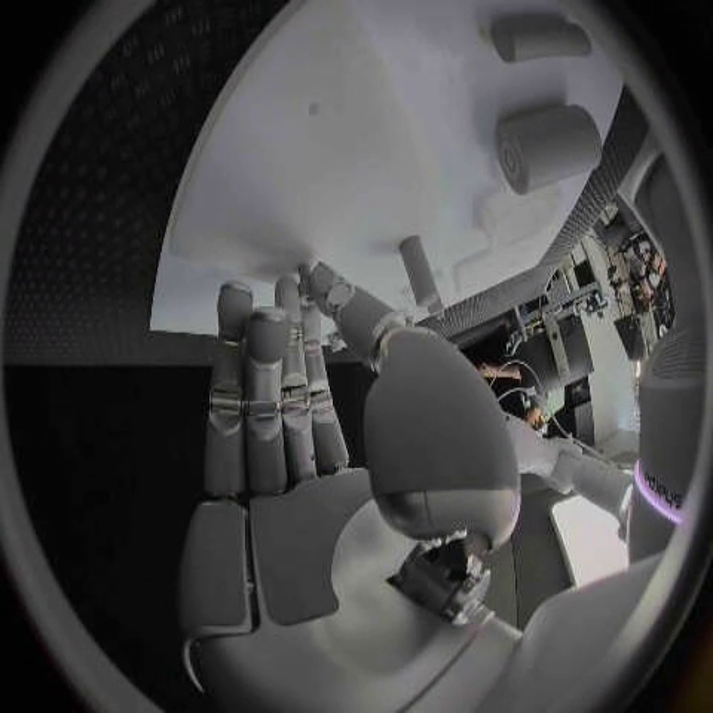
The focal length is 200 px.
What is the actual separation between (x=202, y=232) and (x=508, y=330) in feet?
5.59

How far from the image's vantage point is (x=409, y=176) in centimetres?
9.6

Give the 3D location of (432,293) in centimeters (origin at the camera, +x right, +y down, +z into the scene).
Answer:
(5.2, -3.1, 11.8)

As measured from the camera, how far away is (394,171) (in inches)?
3.61

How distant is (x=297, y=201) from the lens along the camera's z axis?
0.302 feet

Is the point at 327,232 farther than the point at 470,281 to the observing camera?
No

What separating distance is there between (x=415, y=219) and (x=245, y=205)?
0.11 meters

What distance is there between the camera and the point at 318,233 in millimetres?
121

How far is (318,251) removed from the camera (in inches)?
5.39

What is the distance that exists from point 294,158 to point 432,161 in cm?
7.6

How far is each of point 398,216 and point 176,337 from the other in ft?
0.80

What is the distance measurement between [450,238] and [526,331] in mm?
1326

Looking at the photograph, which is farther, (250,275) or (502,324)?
(502,324)

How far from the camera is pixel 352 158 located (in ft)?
0.26

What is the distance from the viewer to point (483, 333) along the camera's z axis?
1.30 m

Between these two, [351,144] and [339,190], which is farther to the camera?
[339,190]

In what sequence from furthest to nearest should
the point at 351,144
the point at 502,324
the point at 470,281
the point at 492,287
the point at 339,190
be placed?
the point at 502,324 > the point at 492,287 > the point at 470,281 > the point at 339,190 > the point at 351,144

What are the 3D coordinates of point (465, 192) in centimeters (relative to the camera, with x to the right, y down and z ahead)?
(8.2, -9.3, 11.0)

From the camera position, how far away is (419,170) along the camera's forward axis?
0.09 meters

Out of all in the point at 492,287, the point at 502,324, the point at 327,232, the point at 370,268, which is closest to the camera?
the point at 327,232

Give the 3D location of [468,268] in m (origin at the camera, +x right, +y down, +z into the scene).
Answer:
(0.145, -0.086, 0.211)

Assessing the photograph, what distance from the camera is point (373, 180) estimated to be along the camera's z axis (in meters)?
0.10

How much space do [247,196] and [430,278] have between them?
0.367ft
